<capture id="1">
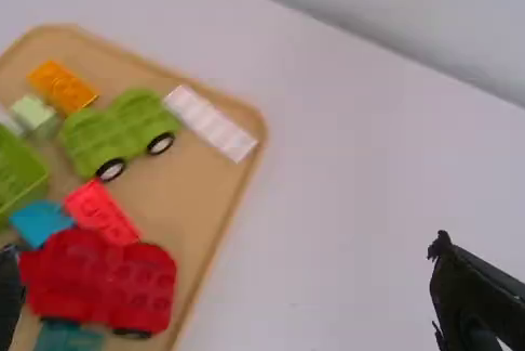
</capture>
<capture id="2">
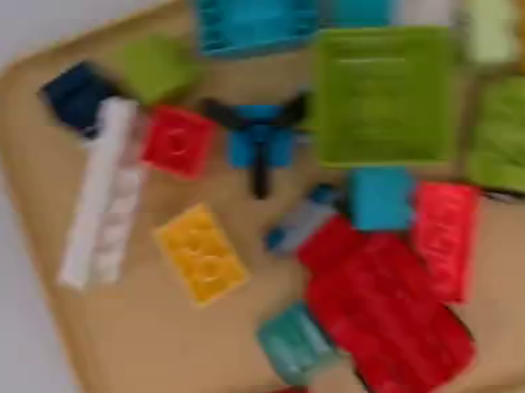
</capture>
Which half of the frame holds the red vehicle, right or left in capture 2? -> Right.
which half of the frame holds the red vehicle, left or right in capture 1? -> Left.
